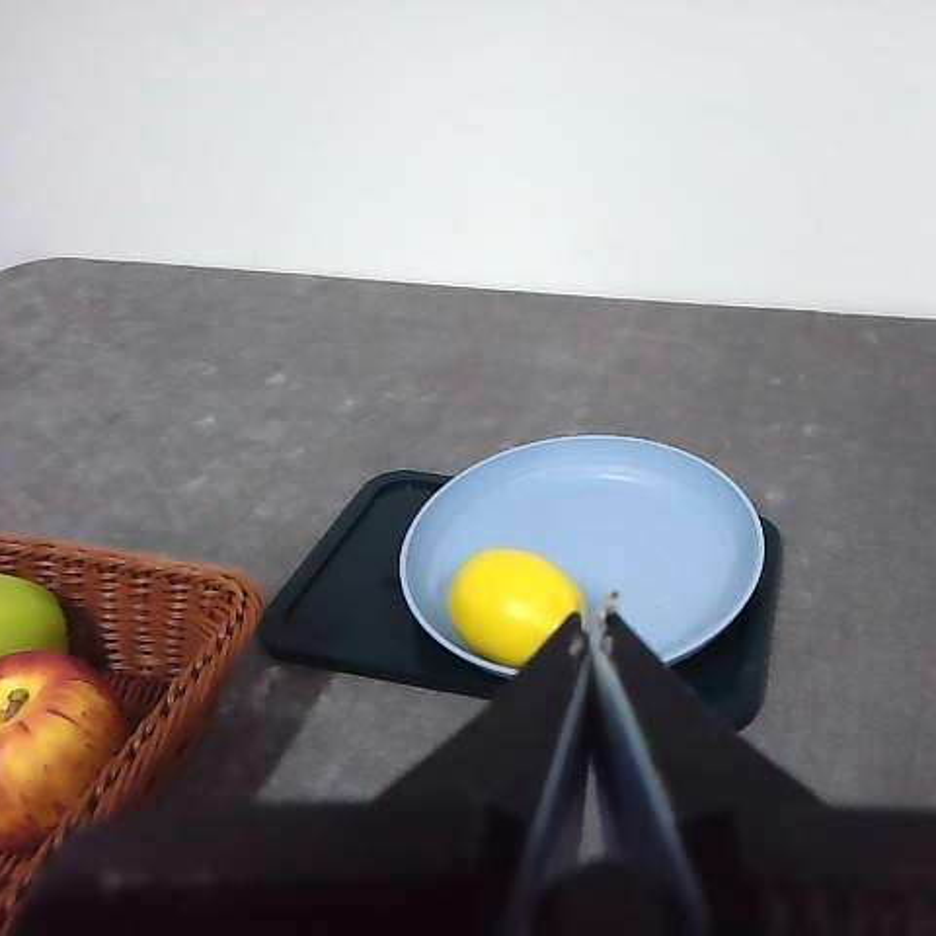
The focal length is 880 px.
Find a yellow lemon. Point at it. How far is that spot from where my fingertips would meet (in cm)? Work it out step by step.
Where the fingertips would meet: at (599, 676), depth: about 12.3 cm
Yellow lemon: at (511, 601), depth: about 41.3 cm
Ahead = object depth - fingertip depth = 41.3 - 12.3 = 29.0 cm
Right of the fingertips: about -3.9 cm
Down from the fingertips: about 3.5 cm
Straight-line distance = sqrt(ahead^2 + right^2 + down^2) = sqrt(29.0^2 + (-3.9)^2 + 3.5^2) = 29.5 cm
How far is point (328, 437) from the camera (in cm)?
63.4
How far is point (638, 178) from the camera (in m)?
0.741
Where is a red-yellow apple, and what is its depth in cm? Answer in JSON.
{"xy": [26, 741], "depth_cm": 33.2}
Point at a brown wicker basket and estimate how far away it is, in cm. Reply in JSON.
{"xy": [158, 605], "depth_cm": 43.4}
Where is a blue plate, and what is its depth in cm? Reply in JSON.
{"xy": [634, 517], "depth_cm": 52.2}
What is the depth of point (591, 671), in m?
0.110
